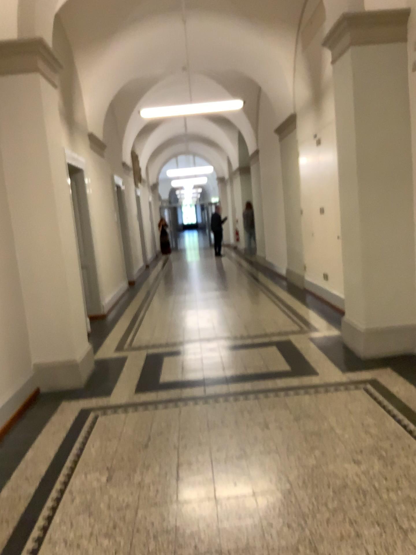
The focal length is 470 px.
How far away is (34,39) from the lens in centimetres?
392

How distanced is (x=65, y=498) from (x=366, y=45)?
13.6 feet

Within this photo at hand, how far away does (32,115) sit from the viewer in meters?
3.98

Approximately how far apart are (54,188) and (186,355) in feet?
6.75

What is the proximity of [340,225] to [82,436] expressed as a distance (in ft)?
10.0

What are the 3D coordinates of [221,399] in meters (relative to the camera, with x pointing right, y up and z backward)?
(0.10, -0.97, -3.70)

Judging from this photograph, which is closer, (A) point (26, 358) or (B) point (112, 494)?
(B) point (112, 494)

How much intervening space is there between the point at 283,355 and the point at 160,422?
170 centimetres

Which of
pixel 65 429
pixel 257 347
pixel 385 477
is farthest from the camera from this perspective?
pixel 257 347

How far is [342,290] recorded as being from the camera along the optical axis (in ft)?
16.2

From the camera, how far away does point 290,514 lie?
7.29 feet

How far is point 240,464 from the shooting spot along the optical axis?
106 inches

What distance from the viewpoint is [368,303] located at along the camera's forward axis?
440cm

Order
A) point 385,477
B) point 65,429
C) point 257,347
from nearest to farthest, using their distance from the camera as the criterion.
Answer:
point 385,477 < point 65,429 < point 257,347

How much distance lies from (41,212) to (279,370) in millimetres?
2539

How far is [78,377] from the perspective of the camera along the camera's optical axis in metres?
4.34

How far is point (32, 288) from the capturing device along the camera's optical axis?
4.11m

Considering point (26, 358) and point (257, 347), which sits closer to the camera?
point (26, 358)

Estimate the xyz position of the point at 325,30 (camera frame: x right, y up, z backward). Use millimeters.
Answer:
(1122, 2369, -4512)

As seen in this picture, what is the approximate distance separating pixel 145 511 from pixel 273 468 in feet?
2.45

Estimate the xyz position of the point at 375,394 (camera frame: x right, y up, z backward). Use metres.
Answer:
(1.25, -0.89, -3.52)

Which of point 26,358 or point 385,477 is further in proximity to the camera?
point 26,358

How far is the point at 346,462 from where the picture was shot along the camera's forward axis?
104 inches
